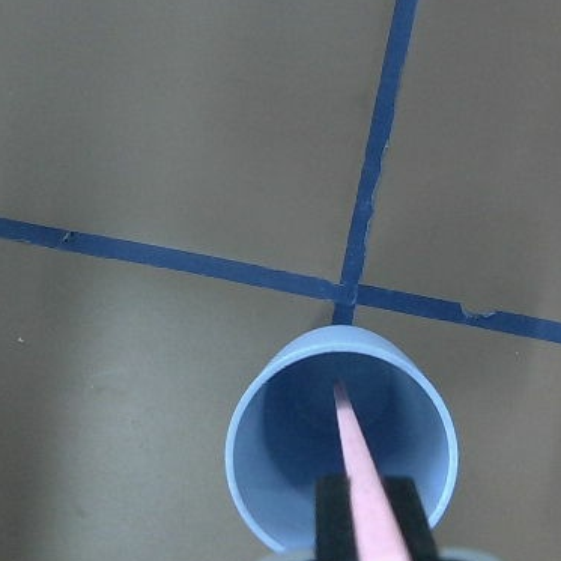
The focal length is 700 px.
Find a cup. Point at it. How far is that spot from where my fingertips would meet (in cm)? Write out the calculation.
Where the fingertips would meet: pixel (365, 524), depth ≈ 16.0 cm
Cup: pixel (394, 388), depth ≈ 32.5 cm
Forward = object depth - fingertip depth = 32.5 - 16.0 = 16.5 cm
Right of the fingertips ≈ 2.5 cm
Down from the fingertips ≈ -0.1 cm
Distance = √(forward² + right² + down²) = √(16.5² + 2.5² + (-0.1)²) = 16.7 cm
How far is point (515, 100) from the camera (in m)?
0.327
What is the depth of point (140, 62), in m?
0.335
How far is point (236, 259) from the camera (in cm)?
33.9
